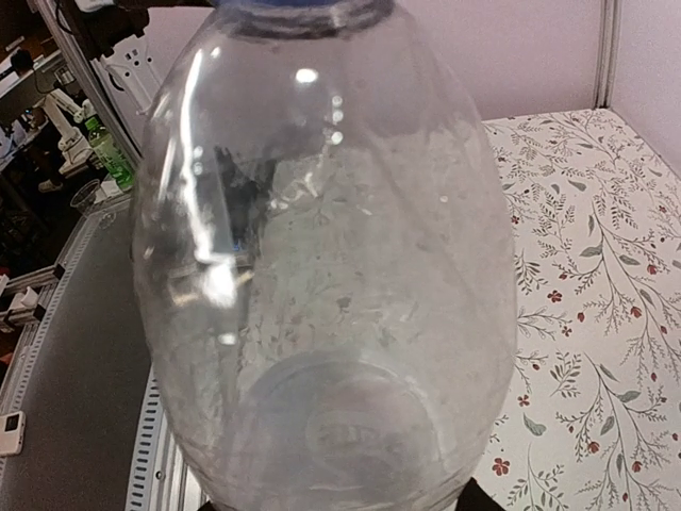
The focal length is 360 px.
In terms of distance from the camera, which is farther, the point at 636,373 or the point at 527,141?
the point at 527,141

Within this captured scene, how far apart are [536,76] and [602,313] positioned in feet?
1.631

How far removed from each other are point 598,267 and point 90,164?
4.626 ft

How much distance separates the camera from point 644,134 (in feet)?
1.615

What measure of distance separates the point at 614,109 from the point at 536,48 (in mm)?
223

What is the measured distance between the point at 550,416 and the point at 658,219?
1.100 feet

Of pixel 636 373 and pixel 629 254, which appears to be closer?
pixel 636 373

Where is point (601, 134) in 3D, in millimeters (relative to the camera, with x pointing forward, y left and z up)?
(519, -471, 216)

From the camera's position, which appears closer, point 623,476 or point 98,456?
point 623,476

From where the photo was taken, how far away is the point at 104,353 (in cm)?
46.7

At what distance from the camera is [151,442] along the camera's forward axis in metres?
0.358

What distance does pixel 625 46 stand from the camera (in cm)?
46.6

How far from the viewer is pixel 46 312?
58.1 cm

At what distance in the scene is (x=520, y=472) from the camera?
259 mm

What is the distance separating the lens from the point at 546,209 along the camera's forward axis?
1.463 ft

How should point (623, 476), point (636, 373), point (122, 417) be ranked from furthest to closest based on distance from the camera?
point (122, 417), point (636, 373), point (623, 476)

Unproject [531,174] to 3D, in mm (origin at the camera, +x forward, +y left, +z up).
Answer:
(496, -290, 122)

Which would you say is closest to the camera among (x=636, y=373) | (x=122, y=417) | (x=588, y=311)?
(x=636, y=373)

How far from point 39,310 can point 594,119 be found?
1185mm

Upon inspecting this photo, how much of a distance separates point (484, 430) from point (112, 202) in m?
0.921

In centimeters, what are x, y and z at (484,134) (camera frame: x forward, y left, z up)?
(56.3, -24.2, 20.2)

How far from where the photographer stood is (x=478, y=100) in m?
0.631

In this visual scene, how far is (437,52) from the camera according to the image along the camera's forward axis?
1.848 ft
